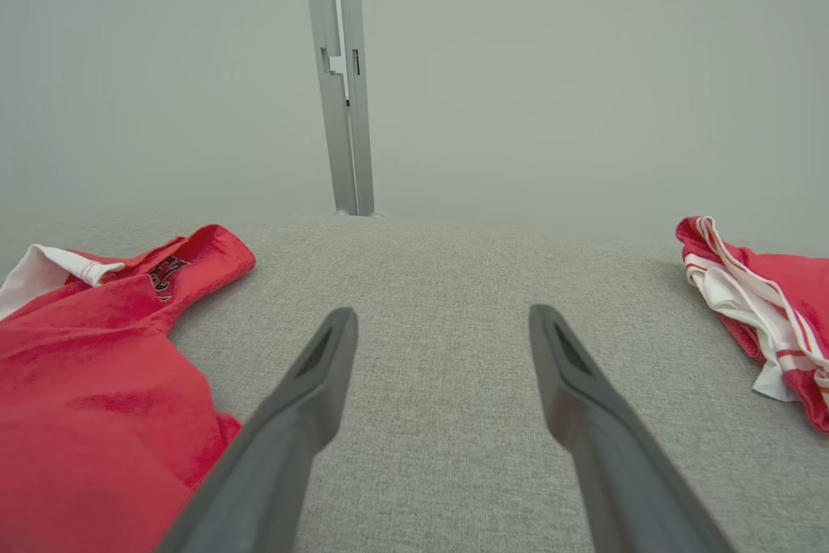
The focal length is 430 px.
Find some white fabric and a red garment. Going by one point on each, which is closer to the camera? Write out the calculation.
White fabric: at (48, 266), depth ≈ 28.6 cm
Red garment: at (48, 432), depth ≈ 16.1 cm
Depths: 16.1 < 28.6
Closer to the camera: red garment
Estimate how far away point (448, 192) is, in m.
0.738
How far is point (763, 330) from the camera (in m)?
0.252
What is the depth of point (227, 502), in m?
0.061
